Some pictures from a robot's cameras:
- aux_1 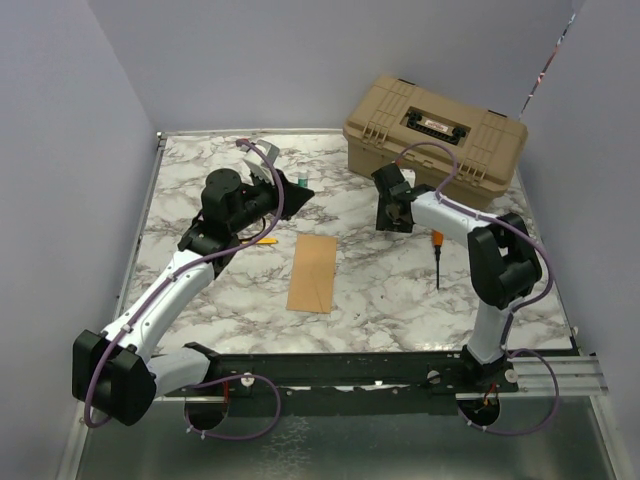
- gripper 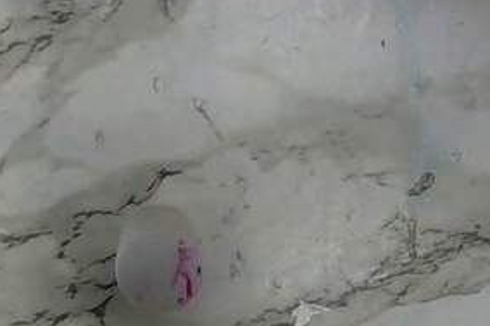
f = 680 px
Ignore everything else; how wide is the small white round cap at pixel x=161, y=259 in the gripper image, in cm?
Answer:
2.0
